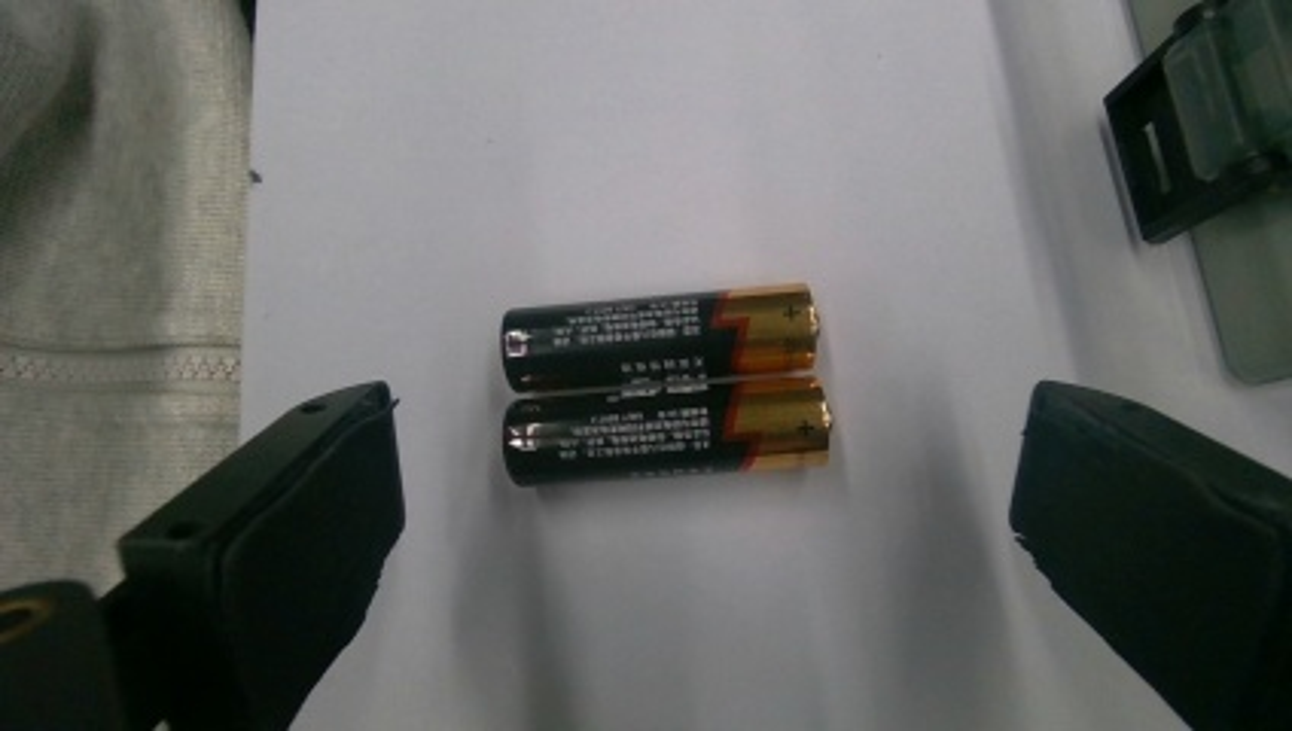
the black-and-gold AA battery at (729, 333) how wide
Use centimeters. 1.3 centimeters
